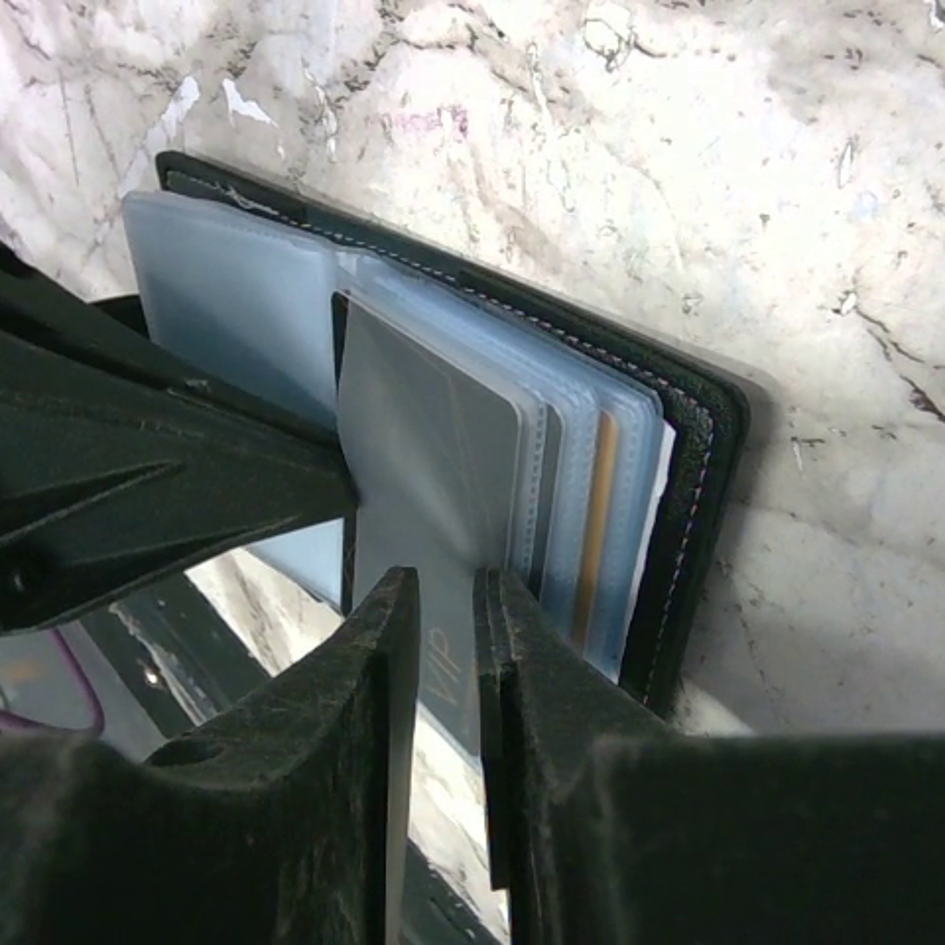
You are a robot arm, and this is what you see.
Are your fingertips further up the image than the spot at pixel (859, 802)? yes
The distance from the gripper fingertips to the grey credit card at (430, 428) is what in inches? 1.1 inches
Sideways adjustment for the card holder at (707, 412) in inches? right 1.4 inches
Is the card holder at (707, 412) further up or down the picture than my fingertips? up
